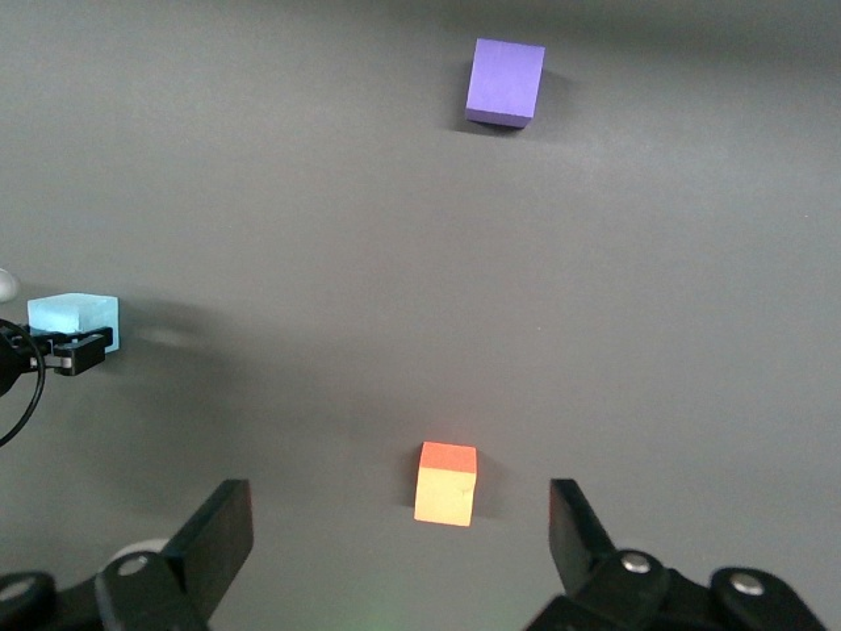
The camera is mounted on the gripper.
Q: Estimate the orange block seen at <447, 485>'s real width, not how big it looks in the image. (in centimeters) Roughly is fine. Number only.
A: 6
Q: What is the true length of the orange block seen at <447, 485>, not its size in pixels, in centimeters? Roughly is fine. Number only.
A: 8
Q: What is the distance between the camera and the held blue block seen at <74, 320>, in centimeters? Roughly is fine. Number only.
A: 53
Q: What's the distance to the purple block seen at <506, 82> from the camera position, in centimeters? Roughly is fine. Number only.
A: 46
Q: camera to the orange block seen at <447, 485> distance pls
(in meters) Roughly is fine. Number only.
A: 0.53
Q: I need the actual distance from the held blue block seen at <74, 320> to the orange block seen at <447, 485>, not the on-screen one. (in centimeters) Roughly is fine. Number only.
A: 43
